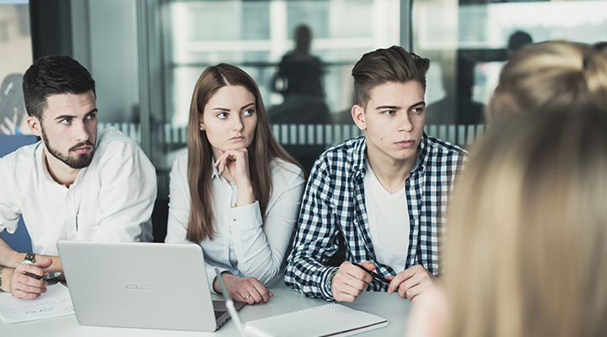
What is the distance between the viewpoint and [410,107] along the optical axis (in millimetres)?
1943

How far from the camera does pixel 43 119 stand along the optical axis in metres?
2.09

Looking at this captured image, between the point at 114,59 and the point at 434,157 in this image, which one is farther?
the point at 114,59

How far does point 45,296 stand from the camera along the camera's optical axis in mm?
1688

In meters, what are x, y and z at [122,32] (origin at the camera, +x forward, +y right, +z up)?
(4.19, -1.46, 1.10)

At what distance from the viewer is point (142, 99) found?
13.8 ft

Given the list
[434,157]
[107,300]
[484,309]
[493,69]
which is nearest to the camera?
[484,309]

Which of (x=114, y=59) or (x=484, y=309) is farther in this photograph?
(x=114, y=59)

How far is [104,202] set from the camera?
83.4 inches

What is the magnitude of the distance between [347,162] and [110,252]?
1.01m

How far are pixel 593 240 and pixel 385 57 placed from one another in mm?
1564

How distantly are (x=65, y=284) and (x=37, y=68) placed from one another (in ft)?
2.90

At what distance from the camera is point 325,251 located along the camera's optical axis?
198 centimetres

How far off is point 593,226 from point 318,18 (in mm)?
3945

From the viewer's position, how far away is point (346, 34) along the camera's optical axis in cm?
421

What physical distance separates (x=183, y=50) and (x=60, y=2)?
0.98m

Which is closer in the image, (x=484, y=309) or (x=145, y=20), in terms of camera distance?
(x=484, y=309)

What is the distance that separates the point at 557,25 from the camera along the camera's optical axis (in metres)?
3.82

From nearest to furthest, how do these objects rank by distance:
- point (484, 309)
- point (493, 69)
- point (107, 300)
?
point (484, 309) → point (107, 300) → point (493, 69)

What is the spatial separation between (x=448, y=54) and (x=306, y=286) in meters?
2.79

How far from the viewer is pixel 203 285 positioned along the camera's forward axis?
1.31 m

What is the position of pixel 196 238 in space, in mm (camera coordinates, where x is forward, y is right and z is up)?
(2107, -432, -285)

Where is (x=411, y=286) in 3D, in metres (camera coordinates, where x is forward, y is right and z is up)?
(1.50, 0.31, -0.34)
